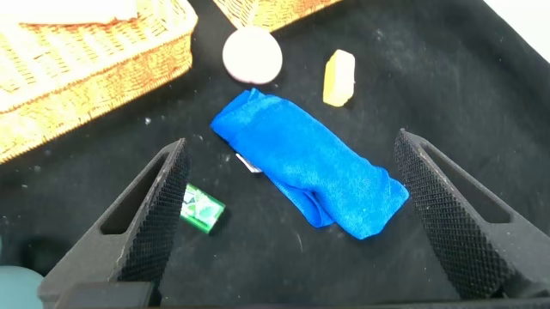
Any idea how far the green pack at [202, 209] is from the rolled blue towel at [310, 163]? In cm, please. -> 11.0
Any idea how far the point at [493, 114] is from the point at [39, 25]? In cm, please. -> 63.3
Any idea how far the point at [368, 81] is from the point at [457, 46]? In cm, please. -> 23.2
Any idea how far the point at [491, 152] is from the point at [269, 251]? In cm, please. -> 37.7
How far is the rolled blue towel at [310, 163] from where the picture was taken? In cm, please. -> 26.6
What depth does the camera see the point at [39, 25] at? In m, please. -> 0.288
